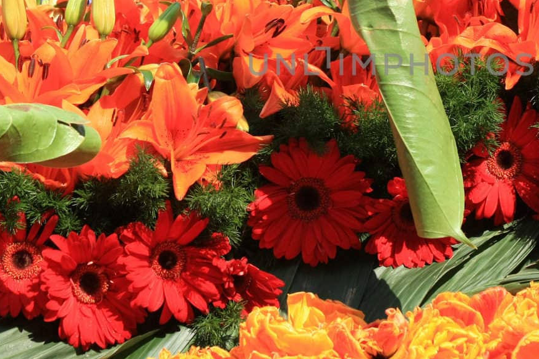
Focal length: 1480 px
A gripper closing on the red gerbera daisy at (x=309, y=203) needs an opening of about 0.11 m.
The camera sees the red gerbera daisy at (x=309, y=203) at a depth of 1.32 m.
